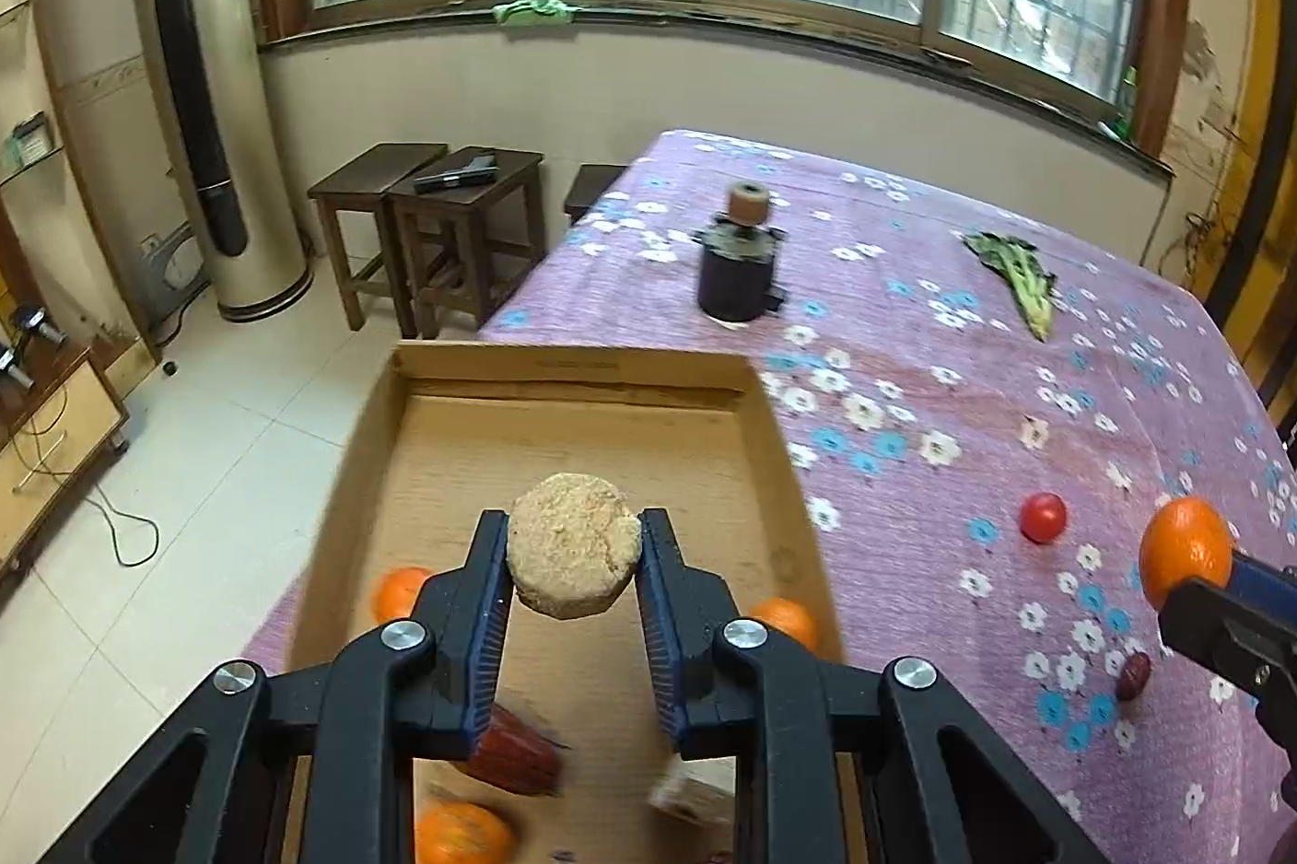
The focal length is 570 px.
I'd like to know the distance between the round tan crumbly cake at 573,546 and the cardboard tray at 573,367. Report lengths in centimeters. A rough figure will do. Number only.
21
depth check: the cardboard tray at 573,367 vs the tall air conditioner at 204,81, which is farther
tall air conditioner
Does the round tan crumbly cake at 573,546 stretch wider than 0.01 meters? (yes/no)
yes
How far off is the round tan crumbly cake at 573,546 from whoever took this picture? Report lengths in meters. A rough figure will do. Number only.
0.10
